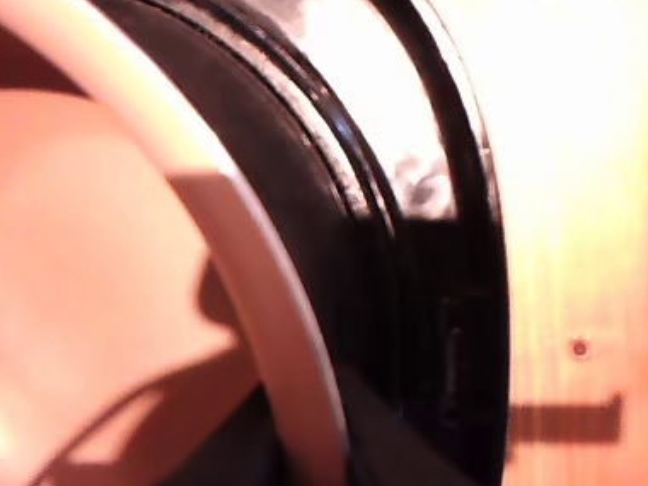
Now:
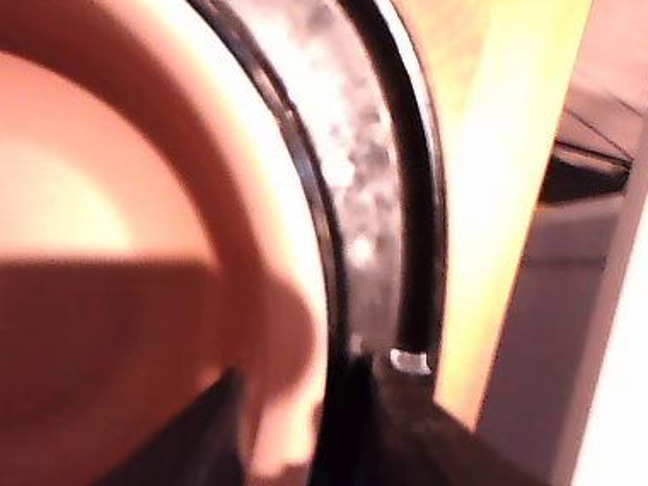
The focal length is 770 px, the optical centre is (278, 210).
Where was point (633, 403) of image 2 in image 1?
out of view
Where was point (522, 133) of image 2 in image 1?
out of view
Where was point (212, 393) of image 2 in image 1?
on the gripper
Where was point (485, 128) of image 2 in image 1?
out of view
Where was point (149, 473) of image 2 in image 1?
on the gripper
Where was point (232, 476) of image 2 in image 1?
on the gripper
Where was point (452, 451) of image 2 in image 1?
on the gripper
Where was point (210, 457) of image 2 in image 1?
on the gripper
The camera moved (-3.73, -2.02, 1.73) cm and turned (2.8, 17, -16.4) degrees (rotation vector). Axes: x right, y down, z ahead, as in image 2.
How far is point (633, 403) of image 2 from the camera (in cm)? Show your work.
Match in image 1: out of view, so can't triangulate
Depth ≈ 32.8 cm
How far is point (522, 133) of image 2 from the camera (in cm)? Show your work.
Match in image 1: out of view, so can't triangulate
Depth ≈ 32.1 cm
